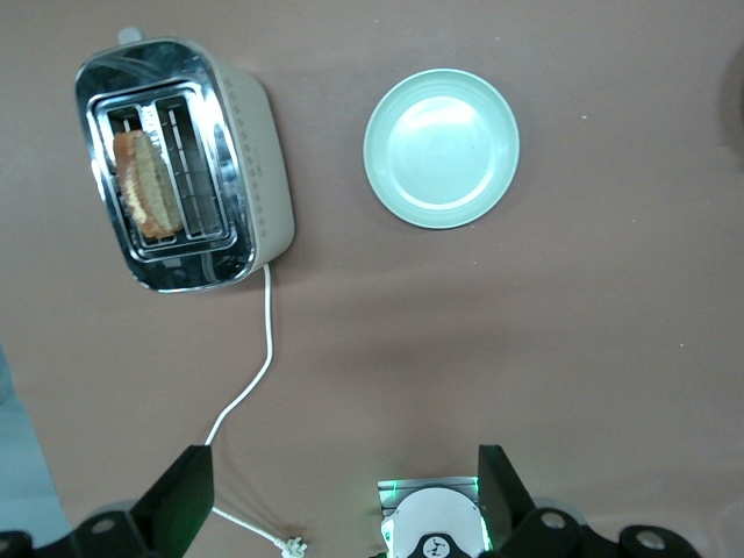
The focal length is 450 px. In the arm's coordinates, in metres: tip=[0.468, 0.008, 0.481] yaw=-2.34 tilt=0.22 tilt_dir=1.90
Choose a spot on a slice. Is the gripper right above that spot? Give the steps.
Slice: at (143, 174)
Going straight down, the gripper lands at: (402, 231)
Error right in the picture ≈ -0.238 m
Error up in the picture ≈ 0.091 m
Picture right, in the arm's axes = (cos(yaw), sin(yaw)) = (cos(-2.34), sin(-2.34)) = (-0.696, -0.718)
Picture up, in the arm's axes = (-sin(yaw), cos(yaw)) = (0.718, -0.696)
Move = error right · picture right + error up · picture up = -0.238 · (-0.696, -0.718) + 0.091 · (0.718, -0.696) = (0.231, 0.108) m
Target = tip + move = (0.468, 0.008) + (0.231, 0.108) = (0.699, 0.116) m
Length of the move = √(0.231² + 0.108²) = 0.255 m
Lined up (within 0.02 m)? 0.255 ≥ 0.02, so no
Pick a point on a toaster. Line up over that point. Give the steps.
Toaster: at (202, 111)
Going straight down, the gripper lands at: (402, 231)
Error right in the picture ≈ -0.188 m
Error up in the picture ≈ 0.149 m
Picture right, in the arm's axes = (cos(yaw), sin(yaw)) = (cos(-2.34), sin(-2.34)) = (-0.696, -0.718)
Picture up, in the arm's axes = (-sin(yaw), cos(yaw)) = (0.718, -0.696)
Move = error right · picture right + error up · picture up = -0.188 · (-0.696, -0.718) + 0.149 · (0.718, -0.696) = (0.238, 0.031) m
Target = tip + move = (0.468, 0.008) + (0.238, 0.031) = (0.706, 0.039) m
Length of the move = √(0.238² + 0.031²) = 0.240 m
Lined up to begin with (within 0.02 m)? 0.240 ≥ 0.02, so no
